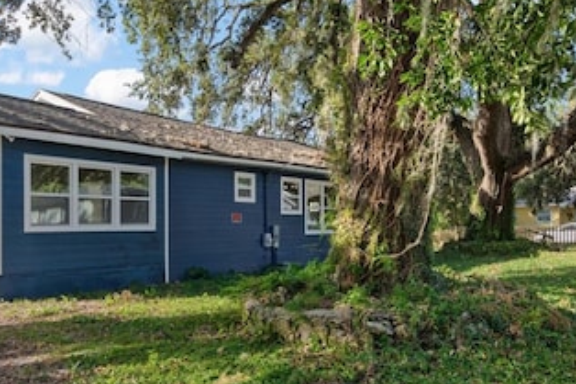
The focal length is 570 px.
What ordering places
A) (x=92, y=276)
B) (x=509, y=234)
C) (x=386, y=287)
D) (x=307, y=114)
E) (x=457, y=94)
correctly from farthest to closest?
(x=509, y=234) → (x=307, y=114) → (x=92, y=276) → (x=386, y=287) → (x=457, y=94)

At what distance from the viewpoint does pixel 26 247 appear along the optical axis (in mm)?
9031

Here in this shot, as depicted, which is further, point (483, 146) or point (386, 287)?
point (483, 146)

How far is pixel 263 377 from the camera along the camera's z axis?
4.38 metres

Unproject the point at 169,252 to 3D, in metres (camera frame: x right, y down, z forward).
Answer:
(-2.35, 1.22, 11.25)

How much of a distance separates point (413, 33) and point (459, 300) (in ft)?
8.61

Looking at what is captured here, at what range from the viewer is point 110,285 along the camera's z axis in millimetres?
10116

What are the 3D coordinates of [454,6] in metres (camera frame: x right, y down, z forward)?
(1.44, -1.59, 5.18)

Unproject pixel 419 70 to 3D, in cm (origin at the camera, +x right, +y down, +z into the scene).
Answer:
(110, -100, 495)

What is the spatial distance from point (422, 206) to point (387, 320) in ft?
4.35

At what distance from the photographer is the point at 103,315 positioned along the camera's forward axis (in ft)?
24.9

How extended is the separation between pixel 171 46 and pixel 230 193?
14.6 feet

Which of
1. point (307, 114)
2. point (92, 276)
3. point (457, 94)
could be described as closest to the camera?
point (457, 94)

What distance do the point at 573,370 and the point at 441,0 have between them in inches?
130

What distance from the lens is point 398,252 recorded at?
5.85 m

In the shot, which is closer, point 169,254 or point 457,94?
point 457,94

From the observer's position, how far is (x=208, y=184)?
12272mm

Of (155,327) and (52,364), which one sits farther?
(155,327)

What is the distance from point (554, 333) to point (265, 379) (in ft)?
9.52

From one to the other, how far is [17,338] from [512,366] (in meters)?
5.08

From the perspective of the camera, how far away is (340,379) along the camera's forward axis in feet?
14.0

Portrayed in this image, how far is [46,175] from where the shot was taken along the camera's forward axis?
9.53 m

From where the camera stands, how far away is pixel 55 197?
956 cm
